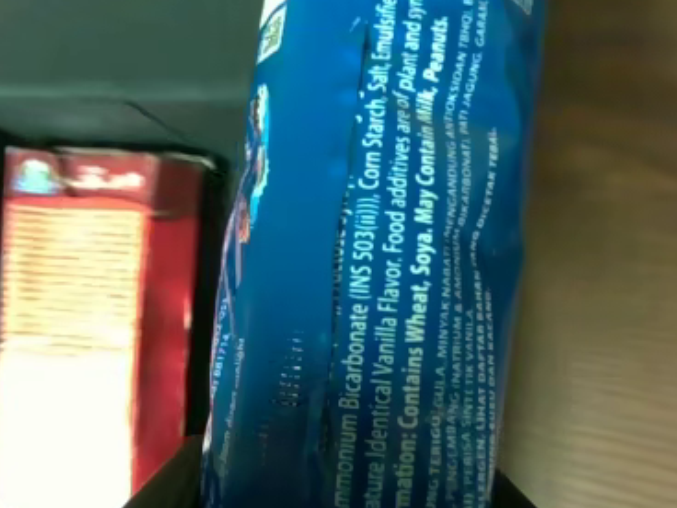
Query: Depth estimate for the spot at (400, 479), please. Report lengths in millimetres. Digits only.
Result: 62
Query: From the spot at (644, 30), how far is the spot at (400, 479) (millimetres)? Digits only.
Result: 220
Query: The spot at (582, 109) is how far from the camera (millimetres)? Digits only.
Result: 226
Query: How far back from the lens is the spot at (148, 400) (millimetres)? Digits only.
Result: 214
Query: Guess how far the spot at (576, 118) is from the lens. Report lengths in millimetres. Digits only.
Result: 226
